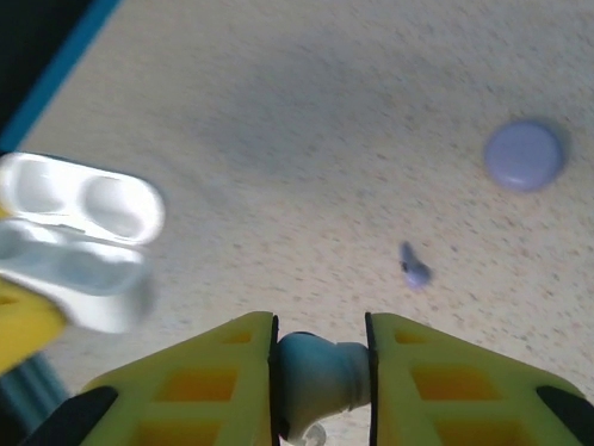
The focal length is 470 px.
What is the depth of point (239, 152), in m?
0.434
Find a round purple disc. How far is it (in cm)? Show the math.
Location: (523, 153)
Endpoints: (515, 122), (532, 190)
Apparent size = √((532 − 515)² + (190 − 122)²) = 70 px
True size ≈ 4.8 cm
Depth = focal length × true size ÷ apparent size = 470 × 4.8 ÷ 70 = 32.2 cm
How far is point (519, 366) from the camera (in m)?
0.067
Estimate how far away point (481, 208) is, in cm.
32.1
